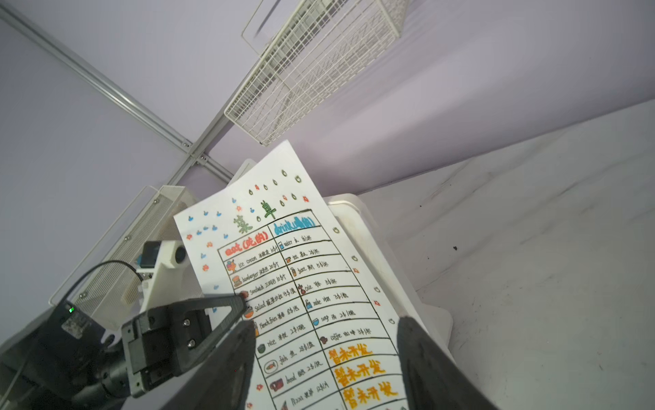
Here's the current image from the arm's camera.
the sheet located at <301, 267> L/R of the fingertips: Left
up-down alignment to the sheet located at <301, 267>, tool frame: Down 79 millimeters
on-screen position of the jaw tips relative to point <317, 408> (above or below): Above
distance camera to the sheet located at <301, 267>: 242 millimeters
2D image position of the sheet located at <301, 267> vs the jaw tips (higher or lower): Higher
